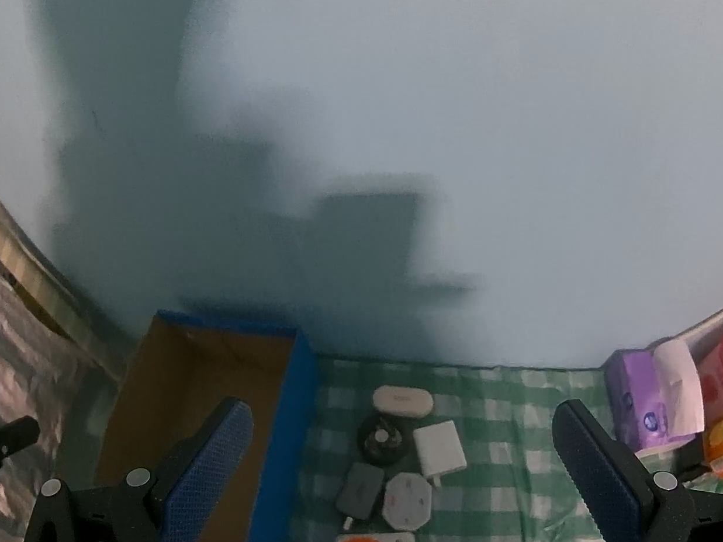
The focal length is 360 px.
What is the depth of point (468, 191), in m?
0.27
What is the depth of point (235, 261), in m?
0.37
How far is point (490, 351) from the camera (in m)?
0.45
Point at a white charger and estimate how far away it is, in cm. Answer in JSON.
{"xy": [439, 449], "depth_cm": 38.7}
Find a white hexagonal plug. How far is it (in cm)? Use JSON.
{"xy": [409, 502], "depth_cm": 35.6}
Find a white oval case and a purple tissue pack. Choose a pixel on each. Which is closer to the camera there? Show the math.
White oval case: pixel (403, 400), depth ≈ 42.8 cm
Purple tissue pack: pixel (651, 409), depth ≈ 35.6 cm
Comparison: 35.6 < 42.8
Closer to the camera: purple tissue pack
